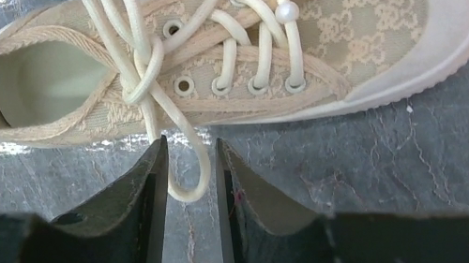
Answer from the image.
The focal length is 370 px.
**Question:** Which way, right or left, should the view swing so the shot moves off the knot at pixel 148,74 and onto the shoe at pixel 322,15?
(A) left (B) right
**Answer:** (B) right

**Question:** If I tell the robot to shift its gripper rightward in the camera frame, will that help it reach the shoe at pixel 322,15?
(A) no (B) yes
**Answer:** (B) yes

